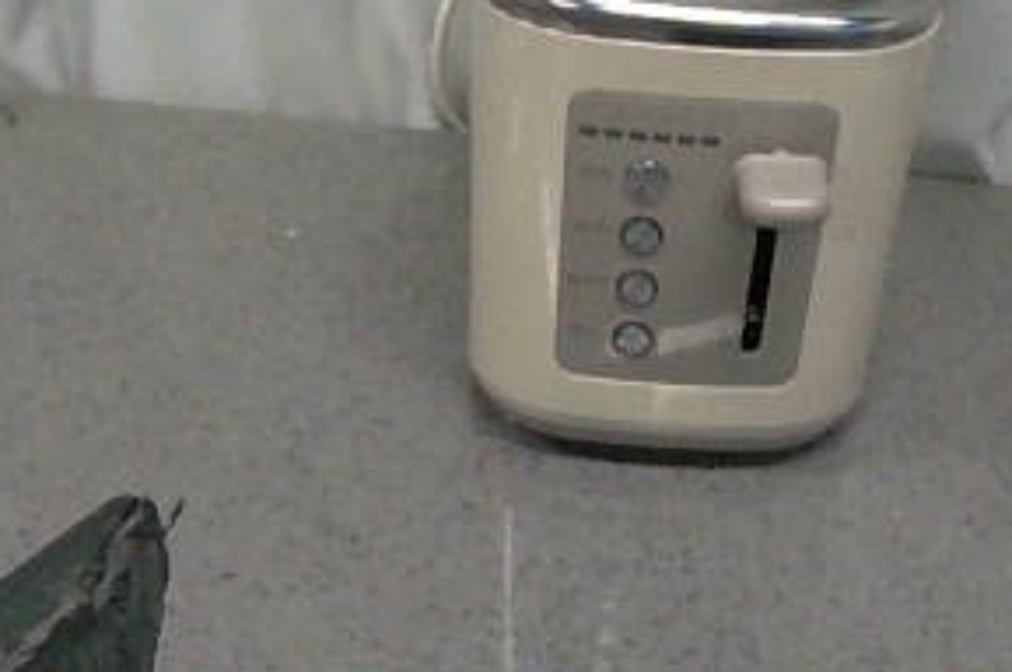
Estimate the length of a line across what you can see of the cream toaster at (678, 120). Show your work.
Real size: about 14.3 cm
Edge pixels: (472, 113), (913, 128)
Size in pixels = sqrt((913 - 472)^2 + (128 - 113)^2) = 441 px
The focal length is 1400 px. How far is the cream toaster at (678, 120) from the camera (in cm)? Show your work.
Depth = focal length * real size / size in pixels = 1400 * 14.3 / 441 = 45.4 cm
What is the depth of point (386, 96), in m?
0.738
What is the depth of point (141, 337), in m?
0.578
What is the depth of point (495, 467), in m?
0.518
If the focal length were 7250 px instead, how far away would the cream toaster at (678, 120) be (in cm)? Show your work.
Depth = focal length * real size / size in pixels = 7250 * 14.3 / 441 = 235.1 cm
